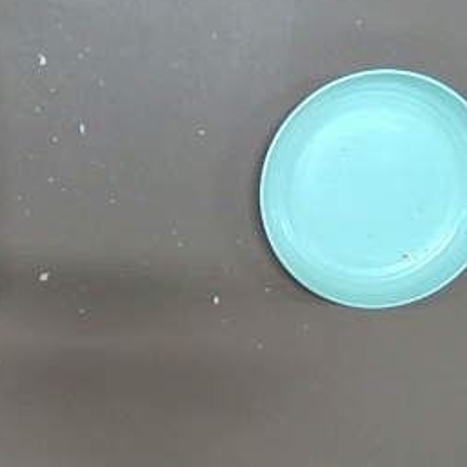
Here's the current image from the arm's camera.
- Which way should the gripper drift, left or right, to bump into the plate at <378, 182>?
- Right
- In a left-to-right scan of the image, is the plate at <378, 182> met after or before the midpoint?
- After
